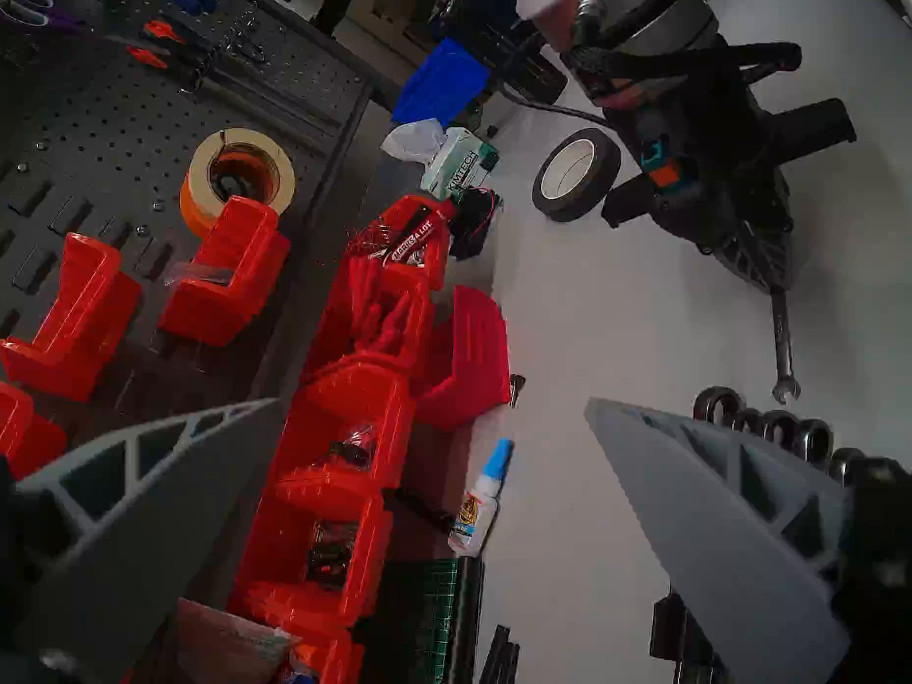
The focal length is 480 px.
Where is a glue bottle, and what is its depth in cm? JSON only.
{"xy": [478, 509], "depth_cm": 40.9}
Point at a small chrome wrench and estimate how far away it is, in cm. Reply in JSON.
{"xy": [787, 388], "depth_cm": 26.2}
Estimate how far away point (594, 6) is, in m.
0.196
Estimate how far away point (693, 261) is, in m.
0.368
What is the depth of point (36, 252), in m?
0.454
